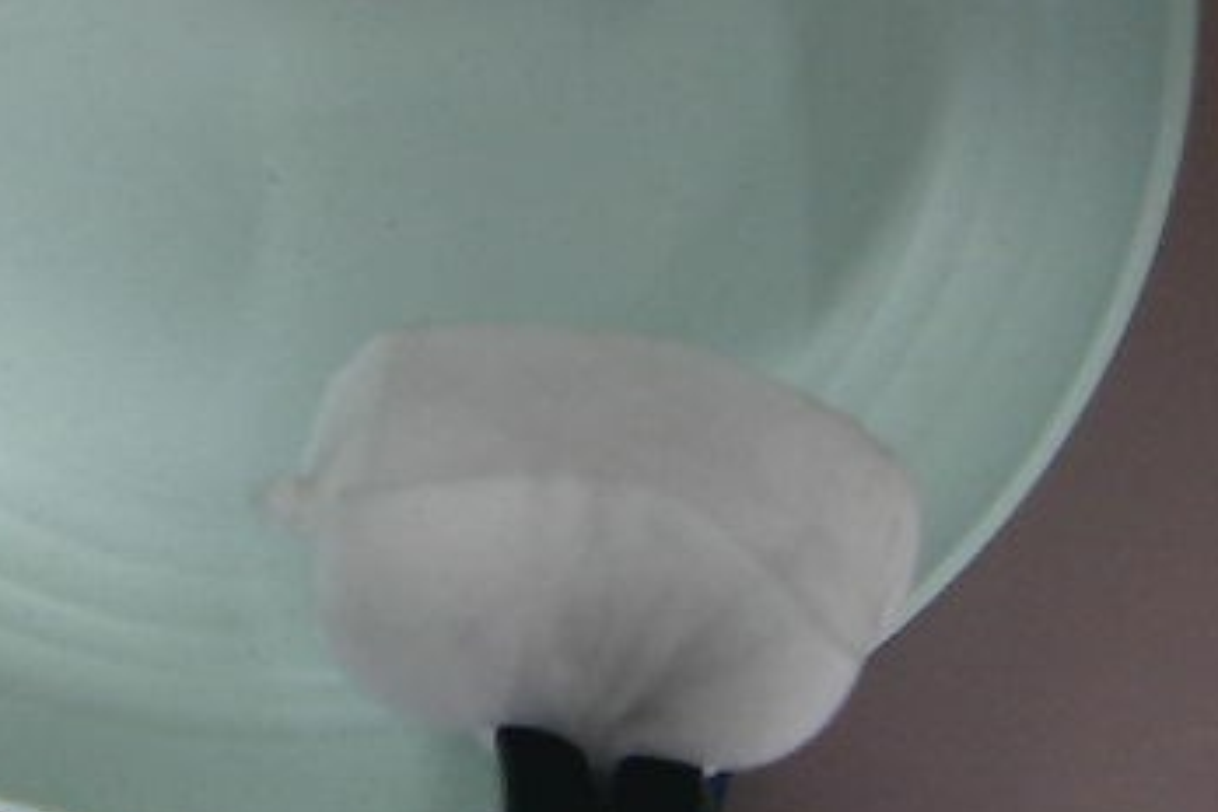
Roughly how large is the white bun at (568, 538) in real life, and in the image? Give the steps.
Actual size ≈ 6.5 cm
Endpoints: (289, 479), (906, 610)
Size in the image = √((906 − 289)² + (610 − 479)²) = 631 px
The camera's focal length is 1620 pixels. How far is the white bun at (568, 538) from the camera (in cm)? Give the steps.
Depth = focal length × actual size ÷ size in the image = 1620 × 6.5 ÷ 631 = 16.7 cm
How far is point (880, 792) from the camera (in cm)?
26.3
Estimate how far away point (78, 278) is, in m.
0.207
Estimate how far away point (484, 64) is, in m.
0.197
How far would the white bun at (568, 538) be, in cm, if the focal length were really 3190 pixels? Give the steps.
Depth = focal length × actual size ÷ size in the image = 3190 × 6.5 ÷ 631 = 32.9 cm
